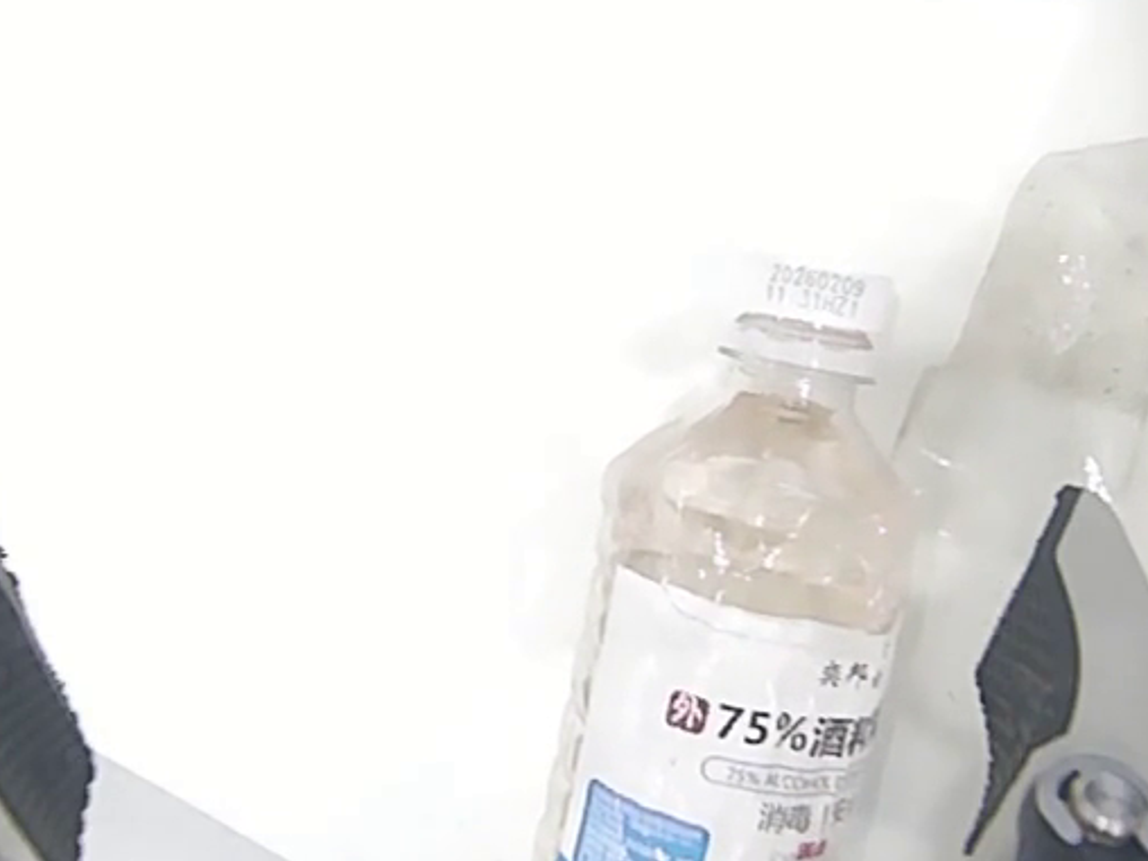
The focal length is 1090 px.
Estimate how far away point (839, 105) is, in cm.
23.5
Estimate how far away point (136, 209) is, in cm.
28.0
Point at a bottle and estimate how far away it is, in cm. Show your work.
Position in the image: (760, 532)
Opposite edges: (579, 663), (878, 725)
Size in the image = √((878 − 579)² + (725 − 663)²) = 305 px
Actual size ≈ 5.9 cm
Distance from the camera = focal length × actual size / size in the image = 1090 × 5.9 / 305 = 21.1 cm
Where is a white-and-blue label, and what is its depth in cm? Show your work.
Position in the image: (731, 731)
Opposite edges: (574, 788), (829, 845)
Size in the image = √((829 − 574)² + (845 − 788)²) = 261 px
Actual size ≈ 5.1 cm
Distance from the camera = focal length × actual size / size in the image = 1090 × 5.1 / 261 = 21.3 cm
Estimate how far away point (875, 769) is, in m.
0.260
